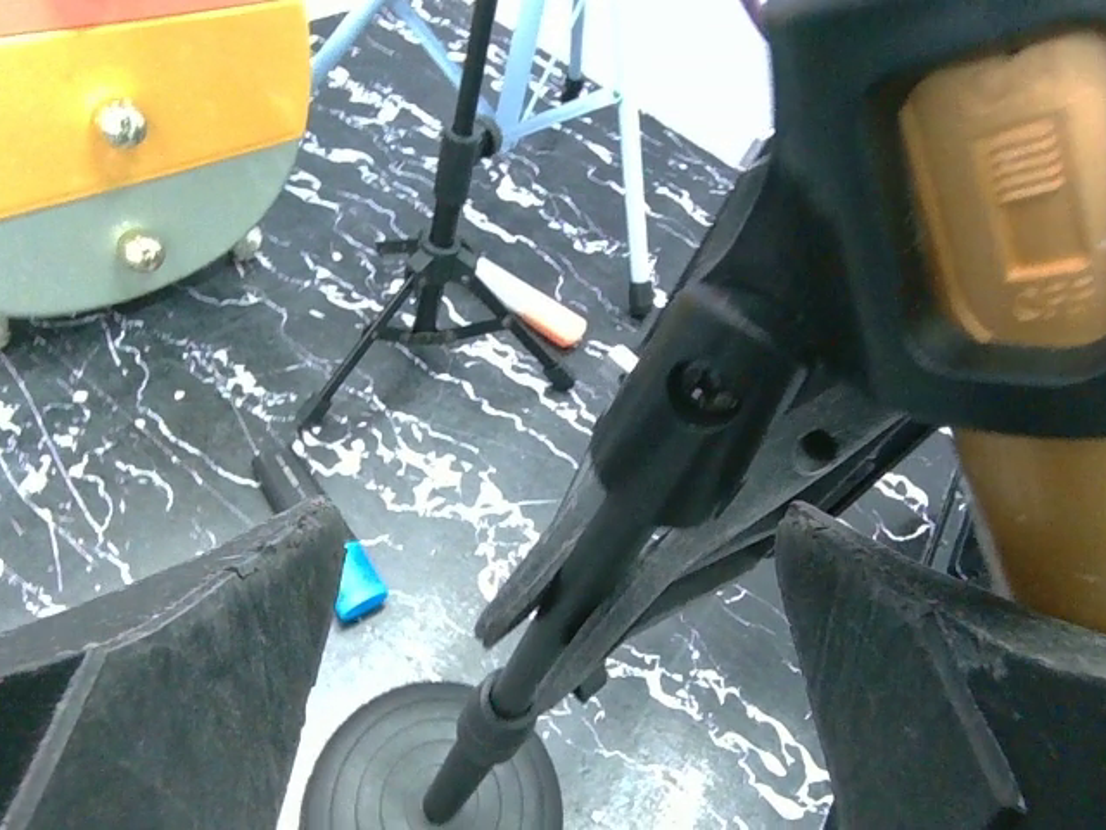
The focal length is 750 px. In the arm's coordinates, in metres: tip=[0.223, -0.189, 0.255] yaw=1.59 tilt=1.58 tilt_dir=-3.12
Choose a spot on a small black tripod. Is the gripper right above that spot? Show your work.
Small black tripod: at (443, 255)
Going straight down, the gripper lands at: (537, 549)
Gap right in the image ≈ -0.029 m
Gap up in the image ≈ 0.259 m
Image right, in the arm's axes = (cos(yaw), sin(yaw)) = (cos(1.59), sin(1.59)) = (-0.019, 1.000)
Image up, in the arm's axes = (-sin(yaw), cos(yaw)) = (-1.000, -0.019)
Move = gap right · image right + gap up · image up = -0.029 · (-0.019, 1.000) + 0.259 · (-1.000, -0.019) = (-0.258, -0.034) m
Goal = tip + move = (0.223, -0.189) + (-0.258, -0.034) = (-0.035, -0.223) m
Distance to move = √((-0.258)² + (-0.034)²) = 0.260 m
Lined up (within 0.02 m)? 0.260 ≥ 0.02, so no
